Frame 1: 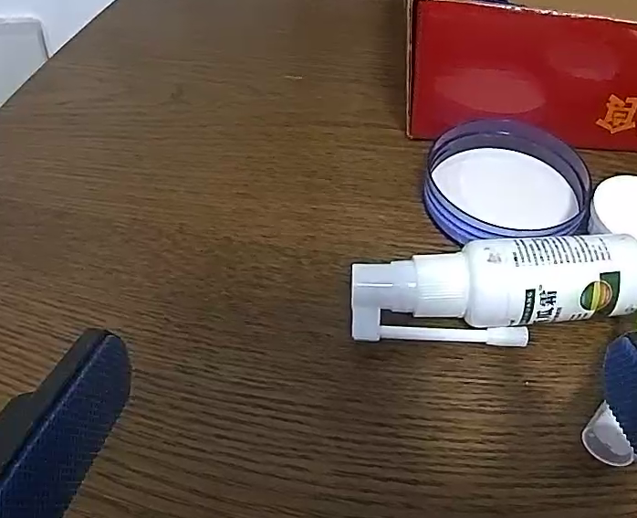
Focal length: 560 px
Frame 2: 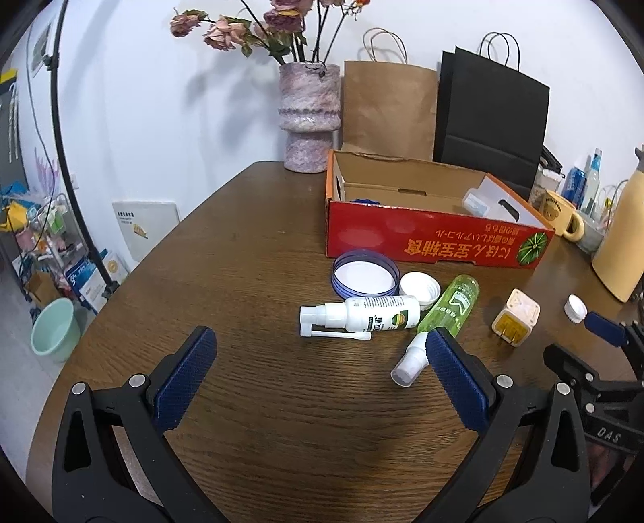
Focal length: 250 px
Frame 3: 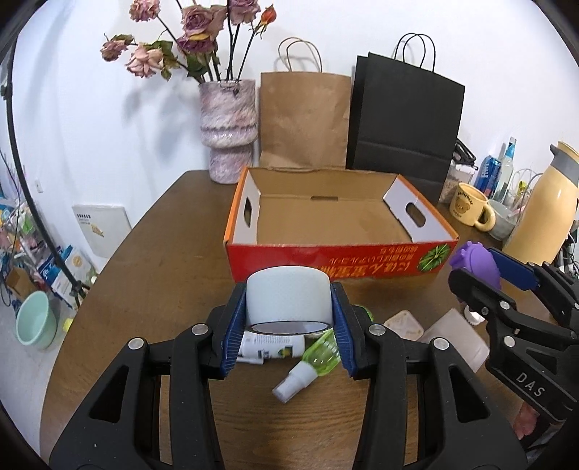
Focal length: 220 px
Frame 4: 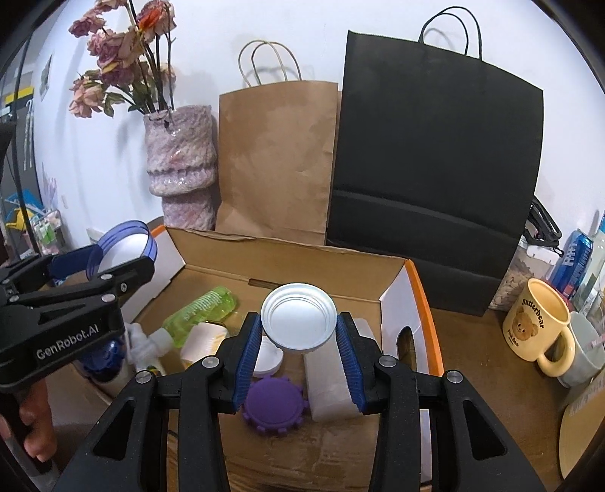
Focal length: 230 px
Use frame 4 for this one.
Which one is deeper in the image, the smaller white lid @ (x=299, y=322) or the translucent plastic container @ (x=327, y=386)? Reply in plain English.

It would be the translucent plastic container.

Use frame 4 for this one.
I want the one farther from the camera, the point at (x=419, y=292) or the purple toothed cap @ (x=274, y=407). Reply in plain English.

The point at (x=419, y=292) is the more distant one.

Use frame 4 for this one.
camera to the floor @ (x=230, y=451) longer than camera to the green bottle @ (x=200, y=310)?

No.

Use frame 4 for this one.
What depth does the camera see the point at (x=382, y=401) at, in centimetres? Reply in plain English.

6.0 centimeters.

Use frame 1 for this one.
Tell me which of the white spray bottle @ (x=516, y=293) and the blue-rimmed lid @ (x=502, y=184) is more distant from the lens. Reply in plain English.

The blue-rimmed lid sits farther back.

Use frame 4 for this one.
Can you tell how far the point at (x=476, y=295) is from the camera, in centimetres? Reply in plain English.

It's 24.1 centimeters away.

